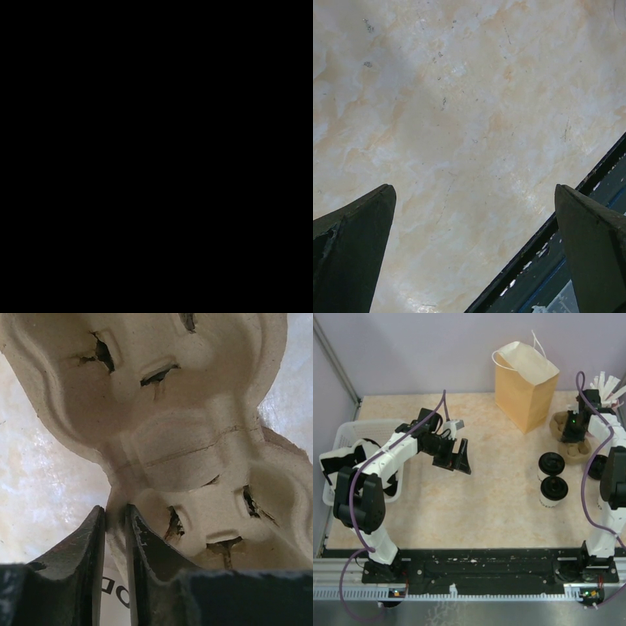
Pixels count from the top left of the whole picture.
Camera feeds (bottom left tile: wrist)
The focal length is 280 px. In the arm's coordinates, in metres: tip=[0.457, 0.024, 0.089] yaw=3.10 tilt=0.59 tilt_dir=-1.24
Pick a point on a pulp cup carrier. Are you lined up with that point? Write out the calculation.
Pulp cup carrier: pixel (173, 411)
Spot straight below the gripper: (115, 510)
Gap right in the image ~ 0.027 m
Gap up in the image ~ 0.052 m
Image right, in the arm's axes = (cos(yaw), sin(yaw)) = (cos(3.10), sin(3.10)) = (-0.999, 0.042)
Image up, in the arm's axes = (-sin(yaw), cos(yaw)) = (-0.042, -0.999)
Move = gap right * image right + gap up * image up = 0.027 * (-0.999, 0.042) + 0.052 * (-0.042, -0.999) = (-0.029, -0.051) m
Target = tip + move = (0.457, 0.024) + (-0.029, -0.051) = (0.428, -0.027) m
Distance to move = sqrt((-0.029)**2 + (-0.051)**2) = 0.059 m
Lined up (within 0.02 m)? 0.059 >= 0.02, so no
